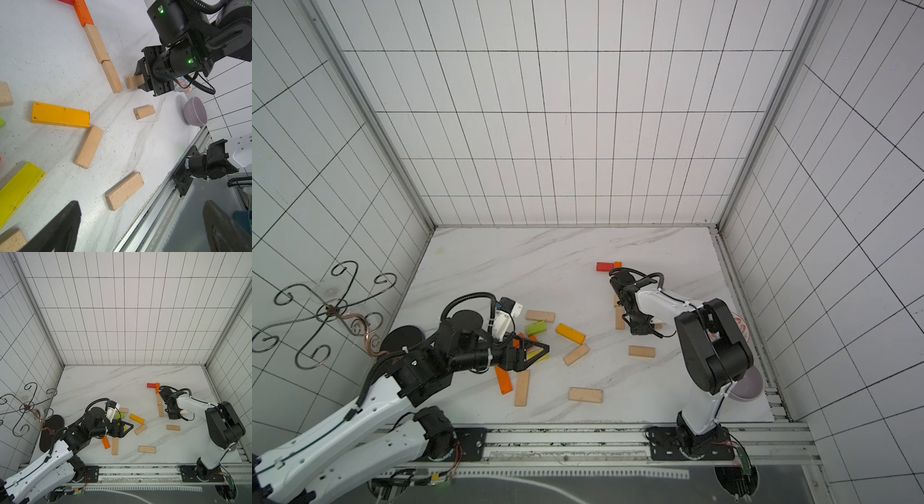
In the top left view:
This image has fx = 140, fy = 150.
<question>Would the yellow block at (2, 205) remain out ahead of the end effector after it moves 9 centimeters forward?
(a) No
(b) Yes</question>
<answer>(a) No</answer>
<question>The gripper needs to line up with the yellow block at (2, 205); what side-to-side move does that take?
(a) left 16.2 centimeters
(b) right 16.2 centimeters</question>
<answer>(a) left 16.2 centimeters</answer>
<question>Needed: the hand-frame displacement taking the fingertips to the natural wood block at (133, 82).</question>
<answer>Left 1.1 centimeters, then up 1.4 centimeters, then forward 33.3 centimeters.</answer>
